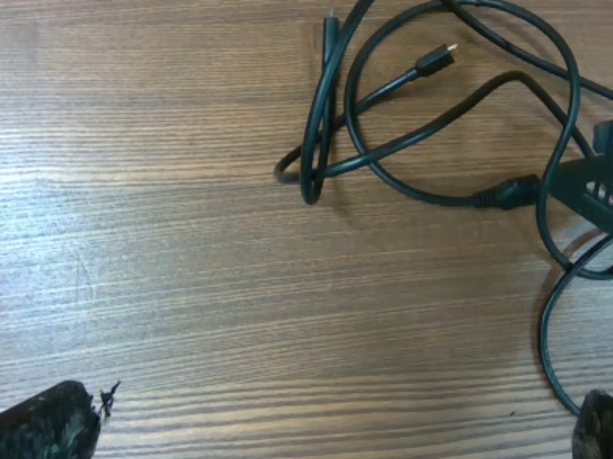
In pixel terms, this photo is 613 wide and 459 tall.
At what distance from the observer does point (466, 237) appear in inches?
12.57

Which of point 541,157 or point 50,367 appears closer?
point 50,367

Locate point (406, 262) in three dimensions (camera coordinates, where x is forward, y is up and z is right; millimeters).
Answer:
(315, -21, 63)

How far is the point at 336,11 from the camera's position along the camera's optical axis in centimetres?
32.6

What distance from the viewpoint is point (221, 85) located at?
31.7cm

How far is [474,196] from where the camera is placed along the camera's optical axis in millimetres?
318

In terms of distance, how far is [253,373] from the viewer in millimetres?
303

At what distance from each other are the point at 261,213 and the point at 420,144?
0.111 metres

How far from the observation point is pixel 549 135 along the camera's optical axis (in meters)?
0.330

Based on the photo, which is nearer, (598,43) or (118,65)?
(118,65)

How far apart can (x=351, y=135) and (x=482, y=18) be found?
0.409 feet

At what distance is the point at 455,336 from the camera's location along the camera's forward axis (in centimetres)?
31.3

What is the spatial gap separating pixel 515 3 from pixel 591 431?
12.86 inches

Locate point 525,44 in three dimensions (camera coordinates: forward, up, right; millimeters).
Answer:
(334, 125, 149)

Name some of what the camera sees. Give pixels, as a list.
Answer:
- cables (505, 193)

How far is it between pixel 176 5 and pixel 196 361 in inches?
8.52

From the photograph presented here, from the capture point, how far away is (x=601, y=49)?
13.30 inches
